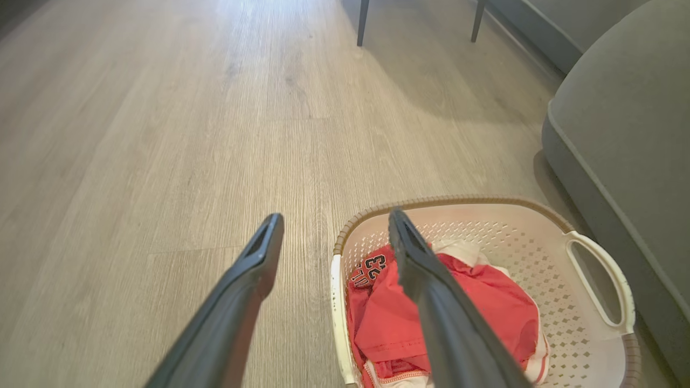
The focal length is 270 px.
**Okay, how far behind the basket at x=544, y=269 does pixel x=314, y=78 sit, in inches?**
Around 15.4 inches, I think.

**Which one is closer up, pixel x=529, y=348 or pixel x=288, y=15?**
Should be pixel x=529, y=348.

**closer one? pixel x=387, y=75 / pixel x=535, y=219**
Pixel x=535, y=219 is nearer the lens.

**Work out how far pixel x=396, y=327 is from the camera's viewpoint. (in inches)**
12.8 inches.

